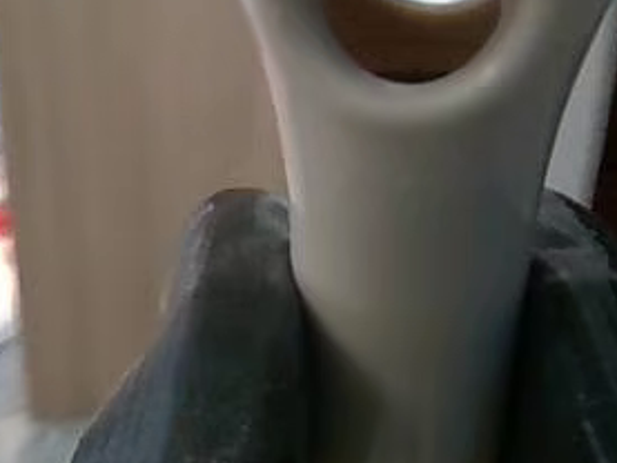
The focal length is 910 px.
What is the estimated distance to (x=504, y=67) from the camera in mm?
64

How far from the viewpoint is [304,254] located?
7.7 centimetres

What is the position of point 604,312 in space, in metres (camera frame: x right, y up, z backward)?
(0.024, -0.006, -0.073)

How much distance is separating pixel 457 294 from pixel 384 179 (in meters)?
0.011

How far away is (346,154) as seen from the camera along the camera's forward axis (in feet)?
0.222

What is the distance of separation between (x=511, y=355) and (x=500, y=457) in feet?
0.050

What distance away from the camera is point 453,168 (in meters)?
0.065

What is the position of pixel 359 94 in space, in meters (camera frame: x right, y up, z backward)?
(0.004, 0.010, -0.065)

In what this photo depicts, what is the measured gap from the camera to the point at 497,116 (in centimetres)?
6.5

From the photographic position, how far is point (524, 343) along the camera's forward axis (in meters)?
0.081

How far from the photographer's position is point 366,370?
77 mm

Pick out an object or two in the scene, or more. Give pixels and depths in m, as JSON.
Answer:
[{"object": "broom handle", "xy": [417, 172], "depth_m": 0.065}]

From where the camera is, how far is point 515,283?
0.075 m
